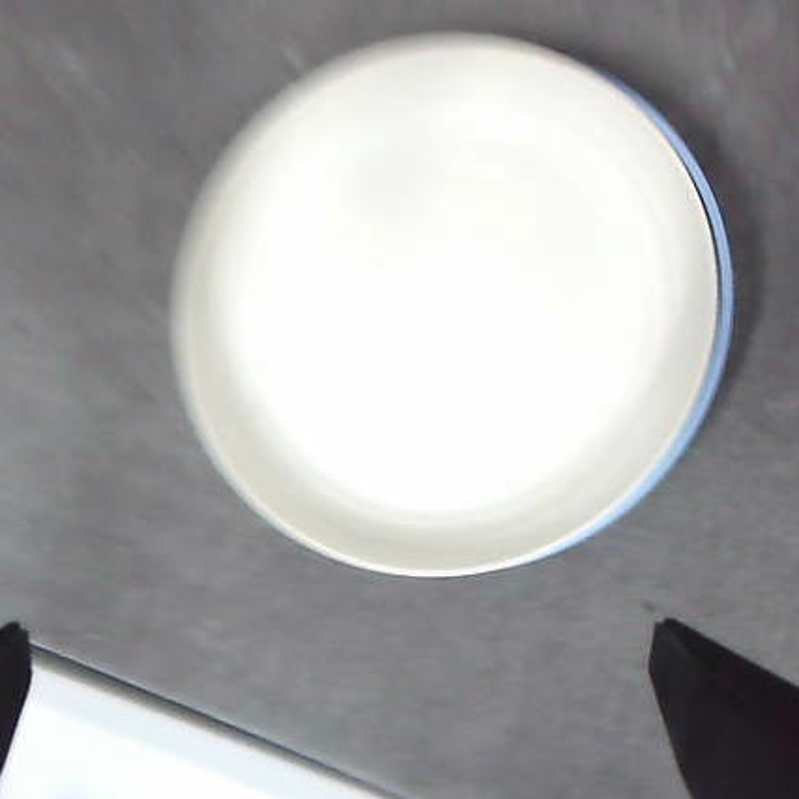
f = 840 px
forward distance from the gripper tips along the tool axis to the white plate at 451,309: 236 millimeters
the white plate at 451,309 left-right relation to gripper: right
